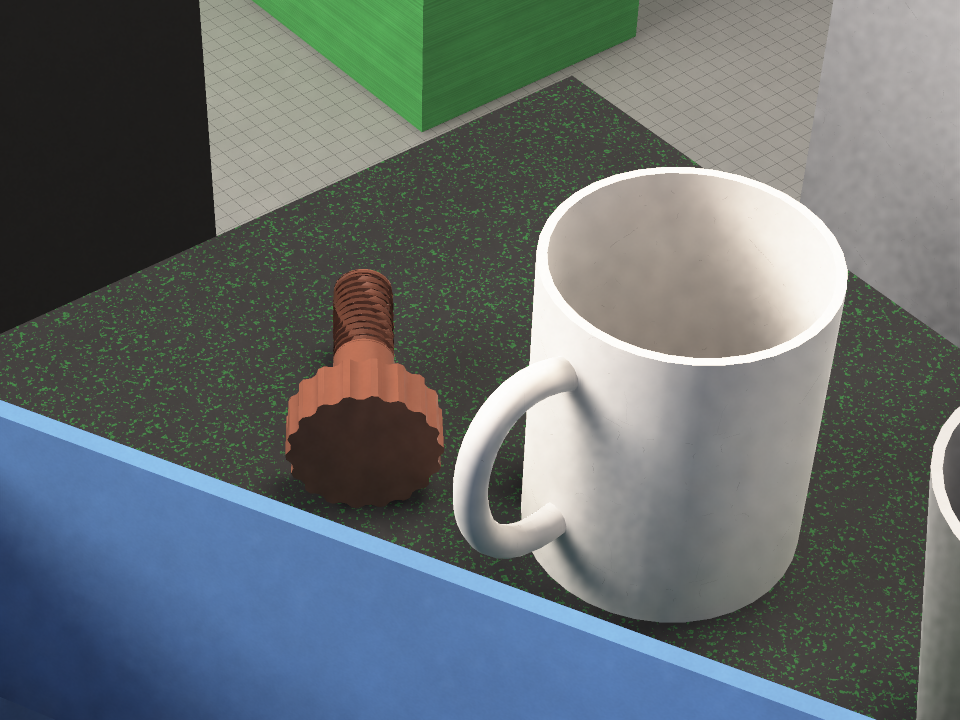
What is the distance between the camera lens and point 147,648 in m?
0.536

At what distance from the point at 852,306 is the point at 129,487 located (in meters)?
0.316

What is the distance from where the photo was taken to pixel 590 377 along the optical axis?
564mm

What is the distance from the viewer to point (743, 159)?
208.6 centimetres

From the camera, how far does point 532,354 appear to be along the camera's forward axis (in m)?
0.595

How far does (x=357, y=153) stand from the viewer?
6.806 feet

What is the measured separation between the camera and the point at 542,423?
1.957ft

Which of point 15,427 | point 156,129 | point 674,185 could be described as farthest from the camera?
point 156,129

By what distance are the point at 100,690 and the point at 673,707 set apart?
0.176 metres

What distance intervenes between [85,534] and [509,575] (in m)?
0.156

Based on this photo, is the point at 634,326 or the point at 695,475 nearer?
the point at 695,475

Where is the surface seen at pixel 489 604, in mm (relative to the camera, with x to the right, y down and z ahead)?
(2, 55, 464)

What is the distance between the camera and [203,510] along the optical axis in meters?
0.489

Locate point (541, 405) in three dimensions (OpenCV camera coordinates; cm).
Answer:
(1.8, 1.3, 59.4)

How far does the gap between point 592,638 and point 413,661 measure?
2.11 inches

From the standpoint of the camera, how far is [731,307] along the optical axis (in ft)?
2.086

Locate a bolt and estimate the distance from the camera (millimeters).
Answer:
(364, 408), 618 millimeters

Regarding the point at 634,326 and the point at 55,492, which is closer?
the point at 55,492
